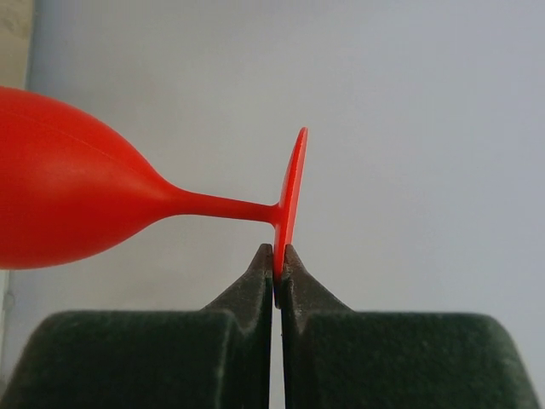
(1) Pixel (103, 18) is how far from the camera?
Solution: 15.9 in
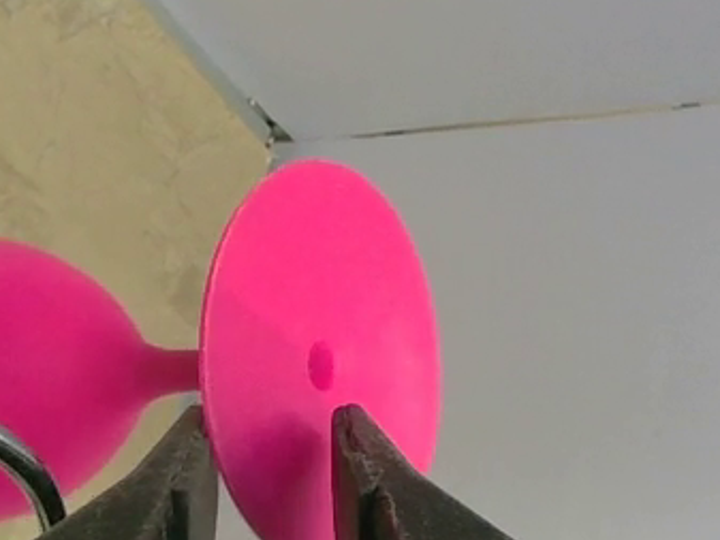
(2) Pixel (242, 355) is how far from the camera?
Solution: 5.6 in
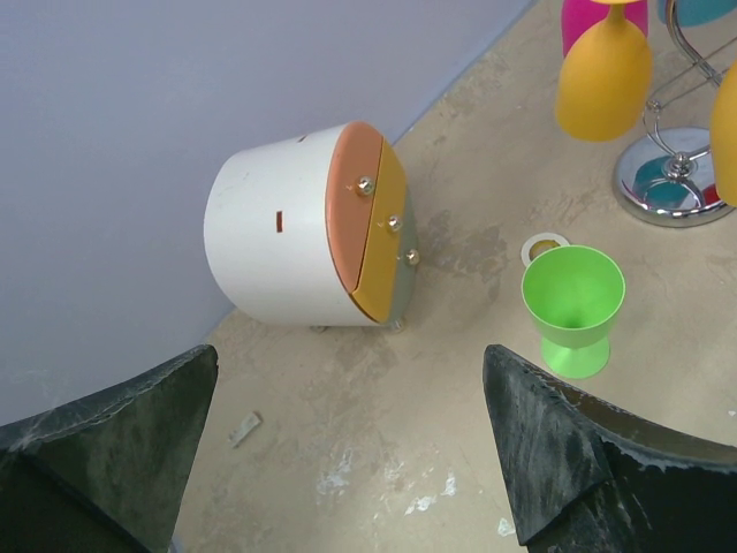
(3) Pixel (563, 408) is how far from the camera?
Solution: 3.6 in
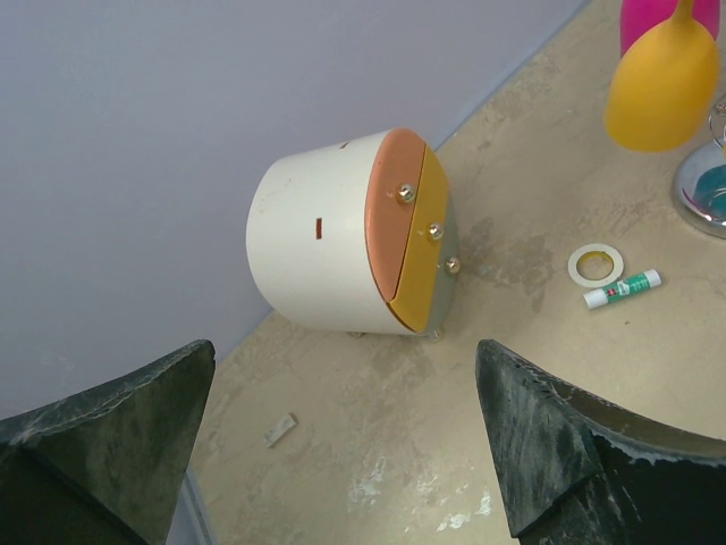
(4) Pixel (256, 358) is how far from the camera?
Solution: 29.1 in
